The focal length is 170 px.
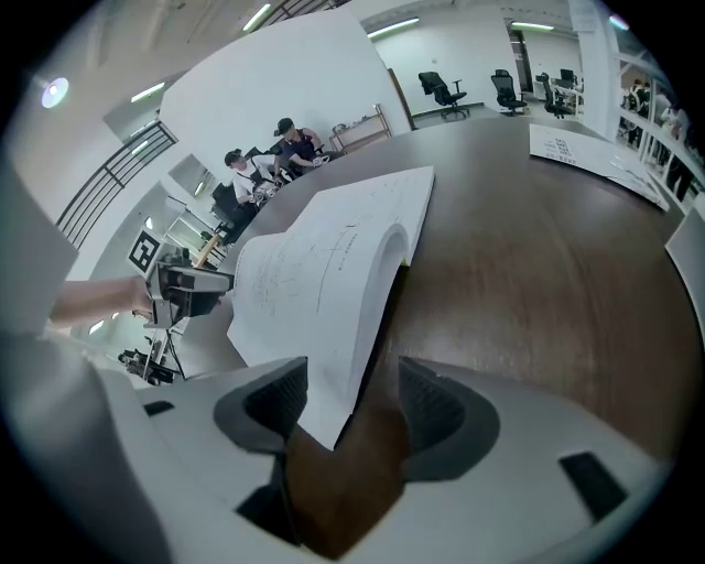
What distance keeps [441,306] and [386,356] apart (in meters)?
0.060

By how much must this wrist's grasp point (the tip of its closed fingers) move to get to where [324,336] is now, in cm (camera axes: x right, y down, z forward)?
(-1.4, -0.8, 1.8)

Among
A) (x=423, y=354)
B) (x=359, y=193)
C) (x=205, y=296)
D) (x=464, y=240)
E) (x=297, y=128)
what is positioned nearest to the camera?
(x=423, y=354)

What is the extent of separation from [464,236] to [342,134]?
2.565m

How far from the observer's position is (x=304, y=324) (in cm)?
13.9

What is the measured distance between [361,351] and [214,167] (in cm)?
469.9

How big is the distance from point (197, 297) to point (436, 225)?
35.4 cm

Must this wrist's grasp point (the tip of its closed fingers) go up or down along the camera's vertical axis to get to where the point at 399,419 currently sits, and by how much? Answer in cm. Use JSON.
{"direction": "down", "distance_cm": 4.5}

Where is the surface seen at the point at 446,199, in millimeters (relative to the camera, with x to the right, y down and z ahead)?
(120, -99, 181)

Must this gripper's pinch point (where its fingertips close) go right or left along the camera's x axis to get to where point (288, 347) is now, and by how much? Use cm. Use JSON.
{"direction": "left", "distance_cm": 5.7}

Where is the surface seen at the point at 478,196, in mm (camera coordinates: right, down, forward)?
(153, -99, 159)

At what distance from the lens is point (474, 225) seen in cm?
14.5

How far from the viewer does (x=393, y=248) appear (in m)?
0.136

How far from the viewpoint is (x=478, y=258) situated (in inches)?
4.99

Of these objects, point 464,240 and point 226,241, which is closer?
point 464,240

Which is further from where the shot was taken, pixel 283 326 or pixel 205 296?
pixel 205 296

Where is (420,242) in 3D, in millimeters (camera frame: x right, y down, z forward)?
(73, -38, 168)

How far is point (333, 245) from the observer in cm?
13.6

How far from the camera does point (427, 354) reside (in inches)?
4.35

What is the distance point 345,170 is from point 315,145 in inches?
81.58

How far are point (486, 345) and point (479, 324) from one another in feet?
0.052

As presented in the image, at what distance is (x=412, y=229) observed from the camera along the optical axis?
177mm

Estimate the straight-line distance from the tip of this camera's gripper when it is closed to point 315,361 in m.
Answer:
0.035

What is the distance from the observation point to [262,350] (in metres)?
0.185

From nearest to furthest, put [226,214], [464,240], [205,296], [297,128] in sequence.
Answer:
1. [464,240]
2. [205,296]
3. [297,128]
4. [226,214]

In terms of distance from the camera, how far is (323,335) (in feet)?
0.412

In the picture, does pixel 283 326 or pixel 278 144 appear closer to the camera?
pixel 283 326
